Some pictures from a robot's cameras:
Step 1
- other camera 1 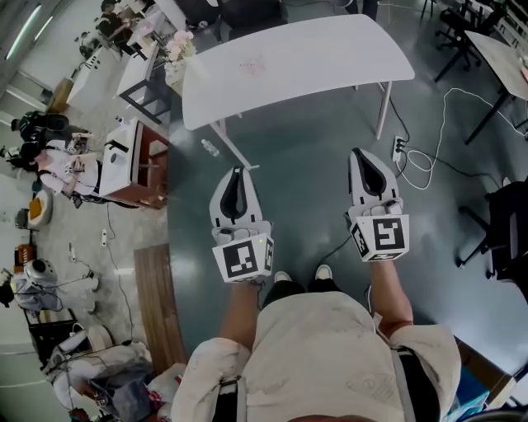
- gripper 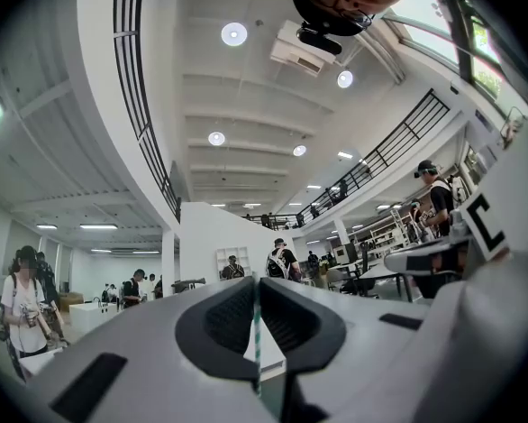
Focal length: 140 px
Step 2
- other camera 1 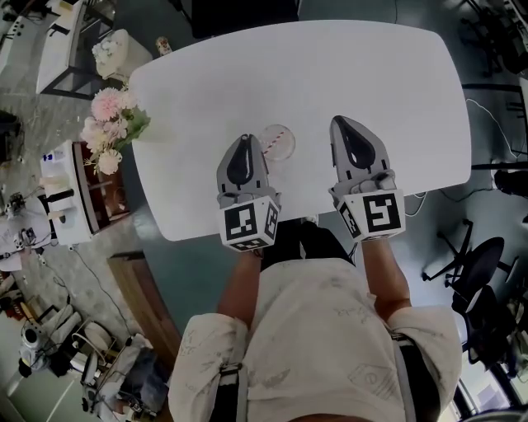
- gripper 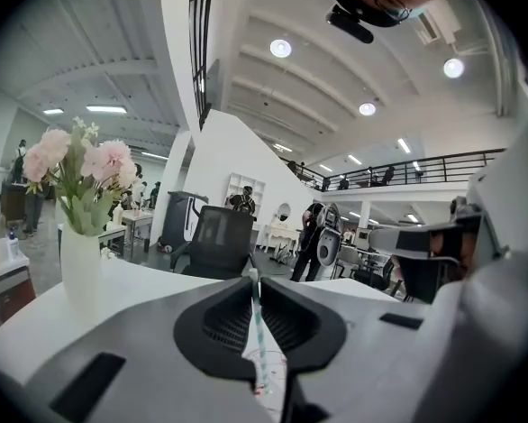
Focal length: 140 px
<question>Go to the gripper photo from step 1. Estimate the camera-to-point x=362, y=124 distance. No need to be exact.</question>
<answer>4.4 m</answer>
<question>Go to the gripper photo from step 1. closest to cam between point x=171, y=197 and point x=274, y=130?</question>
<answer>Point x=171, y=197</answer>
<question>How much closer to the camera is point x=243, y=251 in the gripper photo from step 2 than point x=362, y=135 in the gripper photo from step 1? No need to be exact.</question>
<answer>3.4 m</answer>
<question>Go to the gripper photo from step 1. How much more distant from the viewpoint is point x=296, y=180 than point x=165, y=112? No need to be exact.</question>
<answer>5.8 m</answer>
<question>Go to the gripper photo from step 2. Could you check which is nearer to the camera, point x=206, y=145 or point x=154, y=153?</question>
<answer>Point x=206, y=145</answer>
